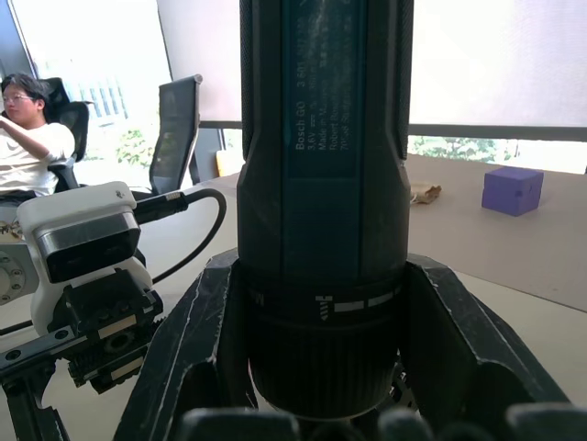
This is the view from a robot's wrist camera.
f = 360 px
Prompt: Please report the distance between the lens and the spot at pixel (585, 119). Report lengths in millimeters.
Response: 729 millimeters.

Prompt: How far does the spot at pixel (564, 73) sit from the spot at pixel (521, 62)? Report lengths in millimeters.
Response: 84 millimeters.

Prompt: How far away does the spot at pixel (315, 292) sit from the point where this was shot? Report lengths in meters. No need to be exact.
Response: 0.07 meters.

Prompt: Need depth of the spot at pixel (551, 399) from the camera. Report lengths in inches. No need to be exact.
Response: 2 inches.

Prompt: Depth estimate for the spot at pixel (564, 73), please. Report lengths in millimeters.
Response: 725 millimeters.

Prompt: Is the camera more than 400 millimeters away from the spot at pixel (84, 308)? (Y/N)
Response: N.

